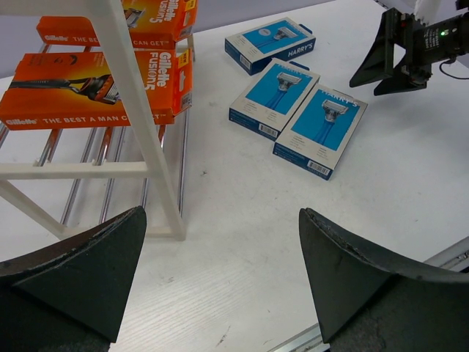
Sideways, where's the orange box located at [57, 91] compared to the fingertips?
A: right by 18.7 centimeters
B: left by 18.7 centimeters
B

